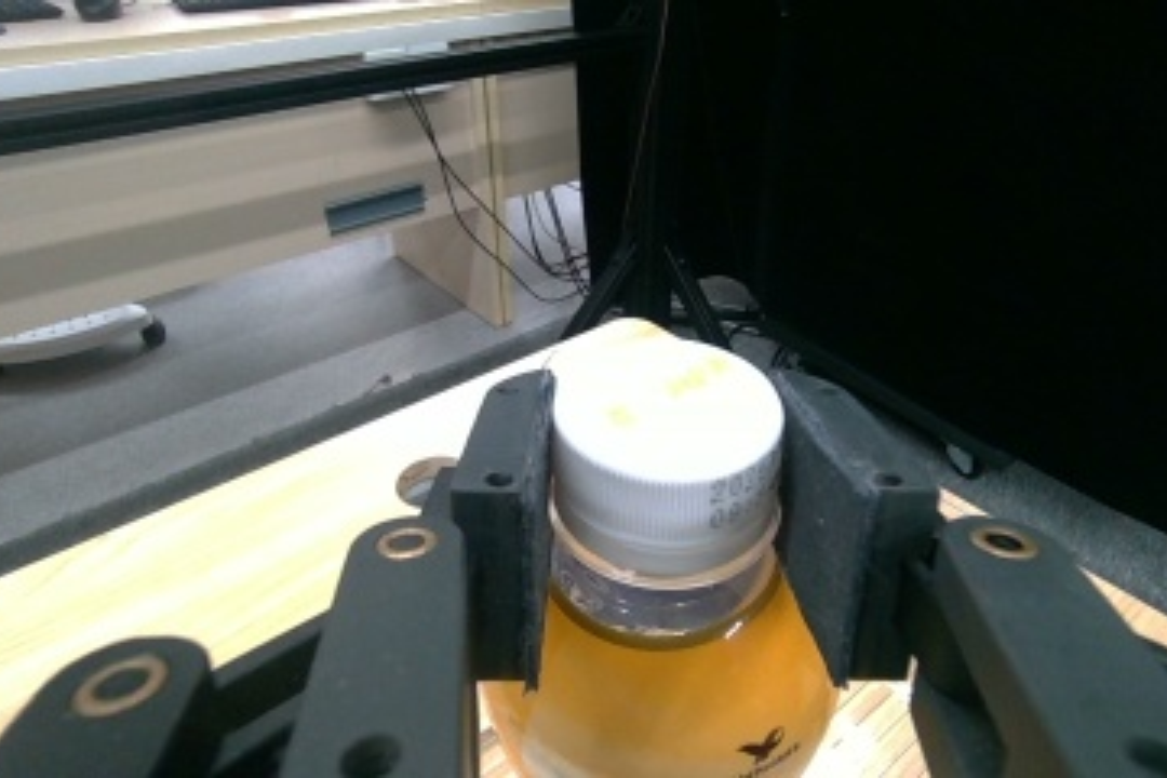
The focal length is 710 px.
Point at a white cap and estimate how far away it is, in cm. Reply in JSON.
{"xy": [666, 406], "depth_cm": 9.1}
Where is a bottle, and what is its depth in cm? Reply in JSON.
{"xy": [685, 679], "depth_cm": 8.6}
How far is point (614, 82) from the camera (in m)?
1.293
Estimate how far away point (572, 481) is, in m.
0.087
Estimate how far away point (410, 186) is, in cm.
148.0
